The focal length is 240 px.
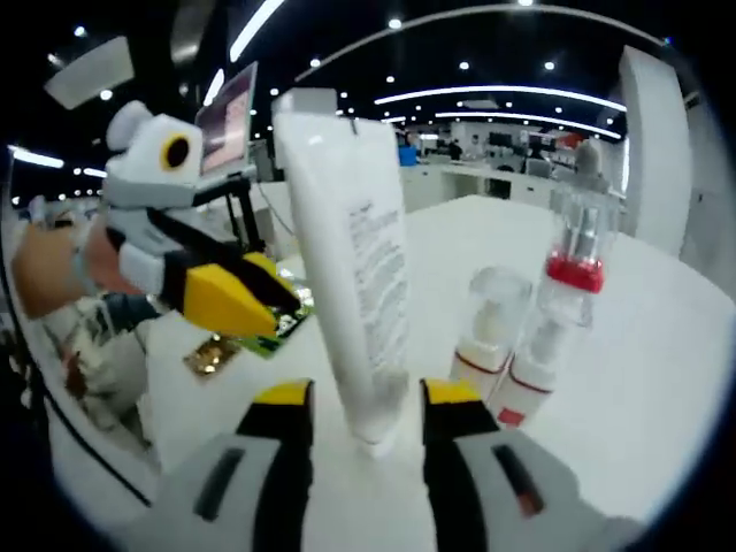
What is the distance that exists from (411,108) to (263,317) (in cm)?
591.3

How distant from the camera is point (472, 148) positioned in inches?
167.63

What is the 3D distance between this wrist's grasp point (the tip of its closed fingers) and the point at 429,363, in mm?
97

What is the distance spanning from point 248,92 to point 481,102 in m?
5.500

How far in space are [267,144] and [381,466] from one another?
4.979 m

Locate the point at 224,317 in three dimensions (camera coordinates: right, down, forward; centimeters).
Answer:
(-6.7, 2.0, 9.7)

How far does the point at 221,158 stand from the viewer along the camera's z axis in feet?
1.412

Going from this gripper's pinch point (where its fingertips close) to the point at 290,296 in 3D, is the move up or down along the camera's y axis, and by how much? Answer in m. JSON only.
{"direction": "up", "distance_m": 0.042}

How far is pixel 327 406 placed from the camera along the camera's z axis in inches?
6.92

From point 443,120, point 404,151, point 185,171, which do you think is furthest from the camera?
point 443,120

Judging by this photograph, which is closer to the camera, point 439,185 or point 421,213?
point 421,213

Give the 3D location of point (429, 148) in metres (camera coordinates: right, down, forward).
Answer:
(1.293, -2.667, 4.501)

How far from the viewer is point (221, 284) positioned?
97 millimetres

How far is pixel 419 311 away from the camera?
281 millimetres

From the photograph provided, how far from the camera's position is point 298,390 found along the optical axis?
3.59 inches

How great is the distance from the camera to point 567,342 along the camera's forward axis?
74 millimetres

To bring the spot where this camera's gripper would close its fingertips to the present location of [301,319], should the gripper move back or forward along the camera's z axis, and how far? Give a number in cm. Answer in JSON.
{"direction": "forward", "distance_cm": 15.2}

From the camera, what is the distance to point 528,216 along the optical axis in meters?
0.643

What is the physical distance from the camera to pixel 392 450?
138mm

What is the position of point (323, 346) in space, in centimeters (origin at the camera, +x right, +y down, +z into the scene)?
(-4.7, 7.5, 24.0)

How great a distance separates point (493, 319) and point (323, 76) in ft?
15.700

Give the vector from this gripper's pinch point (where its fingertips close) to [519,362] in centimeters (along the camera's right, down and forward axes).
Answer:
(5.9, -1.4, -3.6)

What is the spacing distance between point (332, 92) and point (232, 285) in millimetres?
4802

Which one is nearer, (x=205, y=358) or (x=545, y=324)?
(x=545, y=324)

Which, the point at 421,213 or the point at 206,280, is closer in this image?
the point at 206,280

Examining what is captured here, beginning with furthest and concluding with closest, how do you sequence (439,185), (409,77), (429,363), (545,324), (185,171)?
(409,77) > (439,185) > (429,363) > (185,171) > (545,324)

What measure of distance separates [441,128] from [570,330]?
569.9 cm
